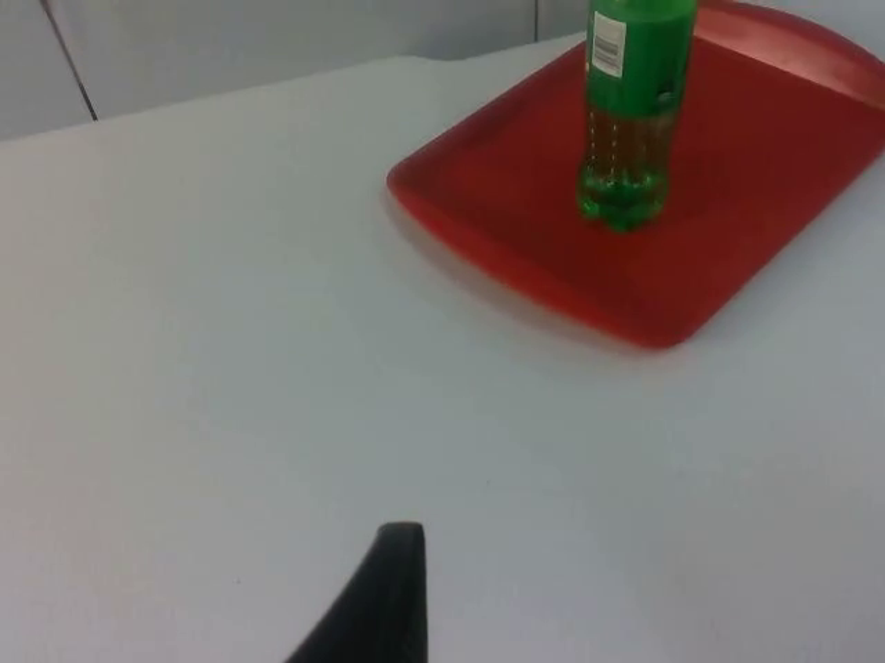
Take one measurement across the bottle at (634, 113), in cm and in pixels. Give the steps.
Actual size: about 5.5 cm
Opposite edges: (587, 110), (677, 116)
Size in the image = sqrt((677 - 587)^2 + (116 - 110)^2) = 90 px
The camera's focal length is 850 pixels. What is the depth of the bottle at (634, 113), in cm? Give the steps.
Depth = focal length * actual size / size in the image = 850 * 5.5 / 90 = 51.9 cm
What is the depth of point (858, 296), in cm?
54.2
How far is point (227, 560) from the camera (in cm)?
44.2
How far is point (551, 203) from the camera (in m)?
0.613
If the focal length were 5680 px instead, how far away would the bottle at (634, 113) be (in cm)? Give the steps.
Depth = focal length * actual size / size in the image = 5680 * 5.5 / 90 = 347.1 cm
